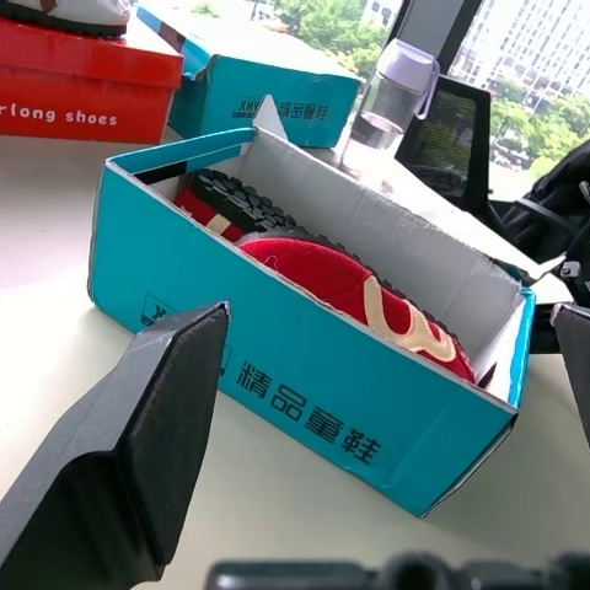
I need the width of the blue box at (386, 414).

18.9 centimeters

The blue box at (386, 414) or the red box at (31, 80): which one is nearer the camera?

the blue box

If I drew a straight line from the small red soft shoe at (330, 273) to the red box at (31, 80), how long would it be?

21.4 centimeters

